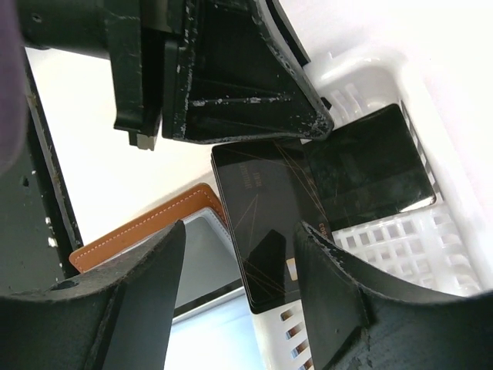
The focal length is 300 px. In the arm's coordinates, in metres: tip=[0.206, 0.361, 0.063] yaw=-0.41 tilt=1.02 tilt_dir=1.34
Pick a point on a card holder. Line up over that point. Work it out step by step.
Card holder: pixel (199, 196)
Going straight down, the gripper lands at: (238, 228)
Offset right in the image ≈ -0.027 m
Offset up in the image ≈ 0.017 m
Image right, in the arm's axes = (cos(yaw), sin(yaw)) = (cos(-0.41), sin(-0.41)) = (0.917, -0.399)
Image up, in the arm's axes = (-sin(yaw), cos(yaw)) = (0.399, 0.917)
Move = offset right × image right + offset up × image up = -0.027 × (0.917, -0.399) + 0.017 × (0.399, 0.917) = (-0.018, 0.026) m
Target = tip + move = (0.206, 0.361) + (-0.018, 0.026) = (0.188, 0.387) m
Distance to move = √((-0.018)² + 0.026²) = 0.032 m
Lined up to begin with (within 0.02 m)? 0.032 ≥ 0.02, so no
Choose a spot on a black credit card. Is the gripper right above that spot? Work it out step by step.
Black credit card: pixel (266, 184)
Going straight down, the gripper lands at: (238, 228)
Offset right in the image ≈ 0.012 m
Offset up in the image ≈ 0.022 m
Image right, in the arm's axes = (cos(yaw), sin(yaw)) = (cos(-0.41), sin(-0.41)) = (0.917, -0.399)
Image up, in the arm's axes = (-sin(yaw), cos(yaw)) = (0.399, 0.917)
Move = offset right × image right + offset up × image up = 0.012 × (0.917, -0.399) + 0.022 × (0.399, 0.917) = (0.020, 0.015) m
Target = tip + move = (0.206, 0.361) + (0.020, 0.015) = (0.226, 0.376) m
Distance to move = √(0.020² + 0.015²) = 0.025 m
Lined up (within 0.02 m)? 0.025 ≥ 0.02, so no
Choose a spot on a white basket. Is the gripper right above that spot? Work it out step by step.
White basket: pixel (434, 247)
Going straight down, the gripper lands at: (238, 228)
Offset right in the image ≈ 0.100 m
Offset up in the image ≈ -0.010 m
Image right, in the arm's axes = (cos(yaw), sin(yaw)) = (cos(-0.41), sin(-0.41)) = (0.917, -0.399)
Image up, in the arm's axes = (-sin(yaw), cos(yaw)) = (0.399, 0.917)
Move = offset right × image right + offset up × image up = 0.100 × (0.917, -0.399) + (-0.010) × (0.399, 0.917) = (0.088, -0.049) m
Target = tip + move = (0.206, 0.361) + (0.088, -0.049) = (0.294, 0.312) m
Distance to move = √(0.088² + (-0.049)²) = 0.101 m
Lined up (within 0.02 m)? 0.101 ≥ 0.02, so no
